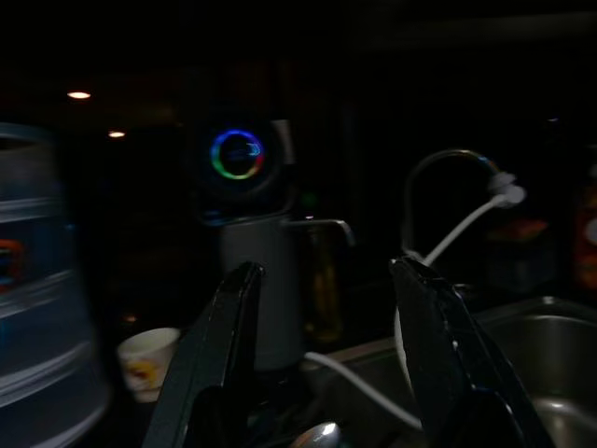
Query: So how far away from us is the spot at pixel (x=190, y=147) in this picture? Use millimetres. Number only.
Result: 552
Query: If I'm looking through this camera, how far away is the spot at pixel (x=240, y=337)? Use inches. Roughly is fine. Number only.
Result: 3
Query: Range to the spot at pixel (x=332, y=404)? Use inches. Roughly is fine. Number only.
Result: 23
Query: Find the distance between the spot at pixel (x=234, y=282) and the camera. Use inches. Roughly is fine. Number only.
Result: 4
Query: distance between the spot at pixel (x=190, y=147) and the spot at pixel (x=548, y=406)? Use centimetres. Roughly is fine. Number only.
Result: 80
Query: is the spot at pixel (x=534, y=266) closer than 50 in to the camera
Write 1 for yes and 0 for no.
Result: 1
